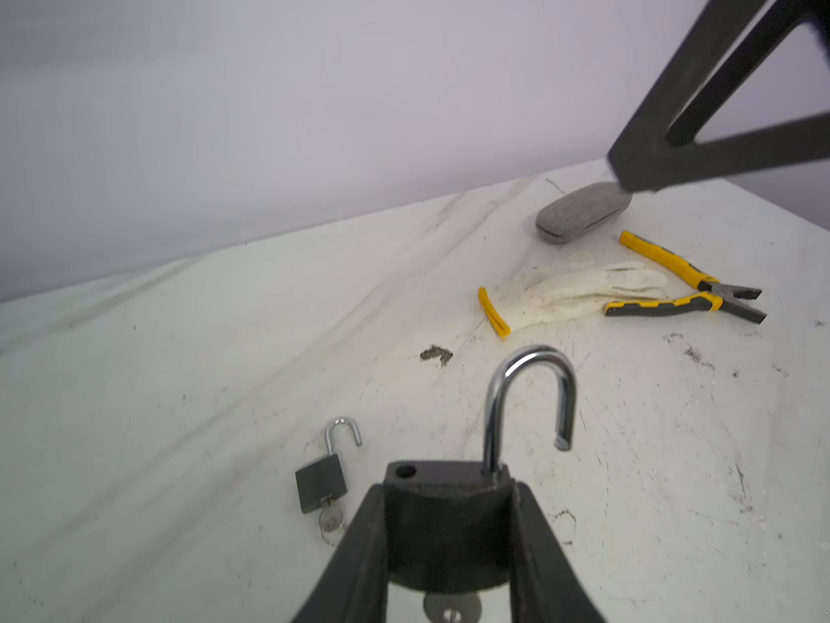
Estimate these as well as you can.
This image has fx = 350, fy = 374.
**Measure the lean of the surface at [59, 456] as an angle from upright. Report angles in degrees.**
90

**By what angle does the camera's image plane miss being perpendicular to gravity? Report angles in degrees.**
45

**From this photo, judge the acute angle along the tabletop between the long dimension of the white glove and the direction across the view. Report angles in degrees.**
10

